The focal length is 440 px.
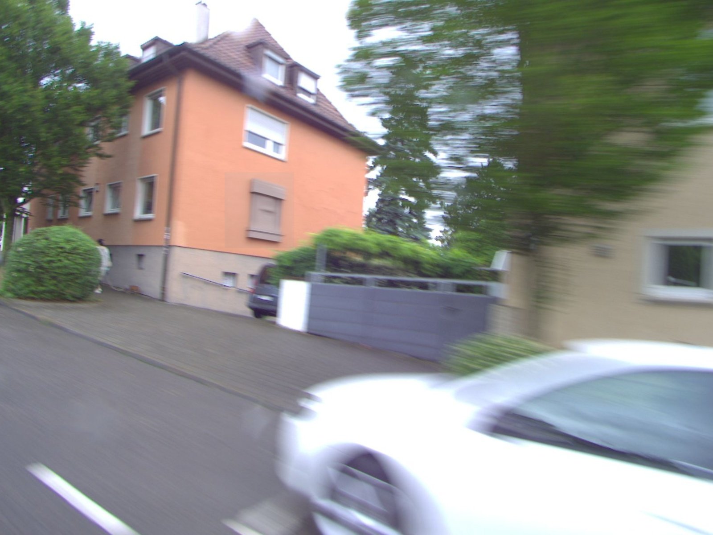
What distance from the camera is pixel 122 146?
16.7 metres

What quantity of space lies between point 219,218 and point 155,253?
93.0 inches

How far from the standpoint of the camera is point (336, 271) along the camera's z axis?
11.6 metres

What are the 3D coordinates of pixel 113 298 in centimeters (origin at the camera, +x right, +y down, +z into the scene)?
(-766, 93, 1364)

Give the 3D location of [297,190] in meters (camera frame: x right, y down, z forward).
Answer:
(-2.43, -3.05, 18.05)

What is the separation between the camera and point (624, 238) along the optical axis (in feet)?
24.5

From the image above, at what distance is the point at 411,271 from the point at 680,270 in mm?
8468

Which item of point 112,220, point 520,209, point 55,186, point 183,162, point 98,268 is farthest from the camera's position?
point 112,220

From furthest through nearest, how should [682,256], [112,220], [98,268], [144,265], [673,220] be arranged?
[112,220], [144,265], [98,268], [682,256], [673,220]

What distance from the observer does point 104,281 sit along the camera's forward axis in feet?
47.2

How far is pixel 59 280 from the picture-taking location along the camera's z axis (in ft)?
35.6

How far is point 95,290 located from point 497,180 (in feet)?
37.2

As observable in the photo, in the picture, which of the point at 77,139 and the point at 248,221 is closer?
the point at 77,139

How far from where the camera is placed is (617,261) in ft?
24.5

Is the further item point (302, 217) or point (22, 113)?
point (302, 217)

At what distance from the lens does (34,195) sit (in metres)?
12.6

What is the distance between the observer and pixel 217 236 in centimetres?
1507

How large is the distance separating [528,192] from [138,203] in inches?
586

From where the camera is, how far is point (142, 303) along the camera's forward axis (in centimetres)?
1336

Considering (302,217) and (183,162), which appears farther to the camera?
(302,217)

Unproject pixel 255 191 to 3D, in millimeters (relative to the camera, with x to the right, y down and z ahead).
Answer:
(-3756, -2722, 16271)

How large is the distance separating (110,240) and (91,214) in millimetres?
2478

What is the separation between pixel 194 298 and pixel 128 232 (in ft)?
12.9
